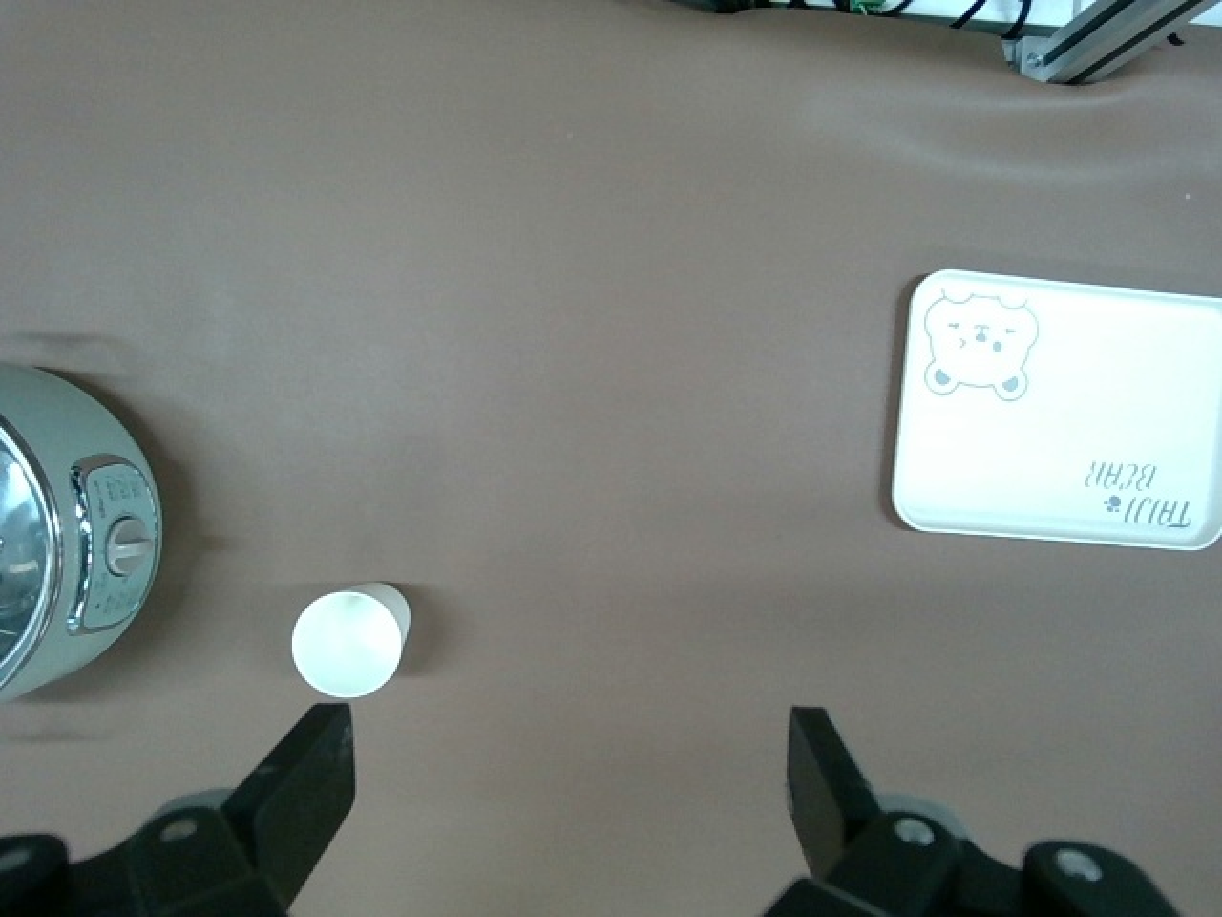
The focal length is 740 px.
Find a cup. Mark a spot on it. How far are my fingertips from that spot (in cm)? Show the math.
Where the fingertips would meet: at (570, 746), depth ≈ 16.4 cm
Cup: at (350, 635), depth ≈ 52.4 cm
Forward = object depth - fingertip depth = 52.4 - 16.4 = 36.0 cm
Right of the fingertips ≈ -17.9 cm
Down from the fingertips ≈ 5.7 cm
Distance = sqrt(forward^2 + right^2 + down^2) = sqrt(36.0^2 + (-17.9)^2 + 5.7^2) = 40.6 cm
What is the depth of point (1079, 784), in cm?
66.0
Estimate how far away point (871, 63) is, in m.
0.615
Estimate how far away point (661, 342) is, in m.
0.614
